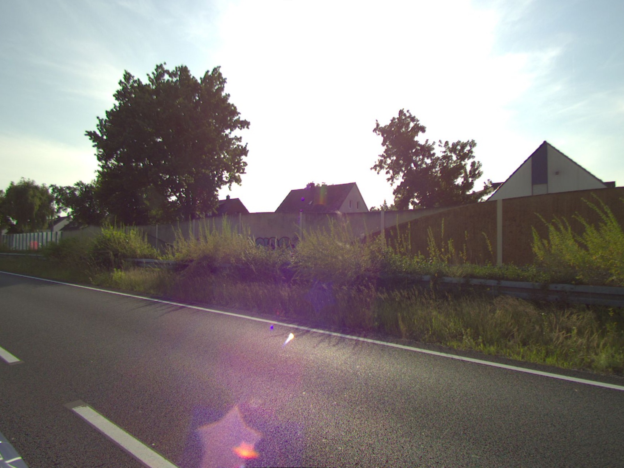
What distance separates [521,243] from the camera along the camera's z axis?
1816cm

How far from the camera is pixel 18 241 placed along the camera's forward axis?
6663 centimetres

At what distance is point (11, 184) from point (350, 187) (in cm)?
7019

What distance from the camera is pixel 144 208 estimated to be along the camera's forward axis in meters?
46.5

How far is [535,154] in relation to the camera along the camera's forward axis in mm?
35876

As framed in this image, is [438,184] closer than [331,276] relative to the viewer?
No

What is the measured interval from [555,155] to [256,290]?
3480 cm

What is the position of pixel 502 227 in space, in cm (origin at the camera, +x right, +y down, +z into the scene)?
(883, -31, 1863)

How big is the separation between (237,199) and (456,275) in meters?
63.1

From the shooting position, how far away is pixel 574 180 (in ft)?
112

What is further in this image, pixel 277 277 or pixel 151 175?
pixel 151 175

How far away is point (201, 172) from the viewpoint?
38.6 m

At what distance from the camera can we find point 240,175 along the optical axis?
48.8m

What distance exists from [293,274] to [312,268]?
631 millimetres

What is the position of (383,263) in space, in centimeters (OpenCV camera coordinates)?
(151, 62, 833)

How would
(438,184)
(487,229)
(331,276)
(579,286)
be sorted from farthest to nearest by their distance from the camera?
1. (438,184)
2. (487,229)
3. (331,276)
4. (579,286)

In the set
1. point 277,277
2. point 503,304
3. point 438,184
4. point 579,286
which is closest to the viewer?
point 579,286

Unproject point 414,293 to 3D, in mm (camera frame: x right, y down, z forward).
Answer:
(2055, 1154, 7954)

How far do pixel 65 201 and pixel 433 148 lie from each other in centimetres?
5520

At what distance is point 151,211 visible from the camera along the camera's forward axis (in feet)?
141

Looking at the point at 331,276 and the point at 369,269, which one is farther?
the point at 331,276

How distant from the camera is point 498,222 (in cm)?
1872

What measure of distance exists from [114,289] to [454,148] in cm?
1850
